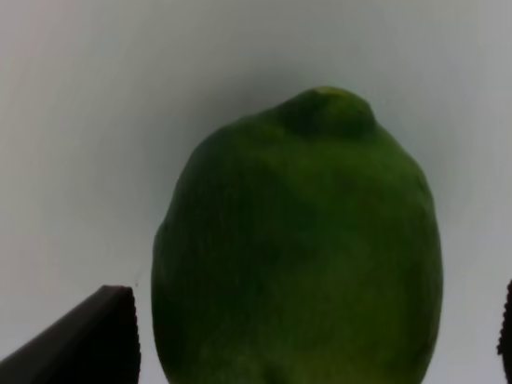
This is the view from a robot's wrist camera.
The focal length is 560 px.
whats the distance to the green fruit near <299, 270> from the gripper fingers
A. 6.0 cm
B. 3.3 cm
B. 3.3 cm
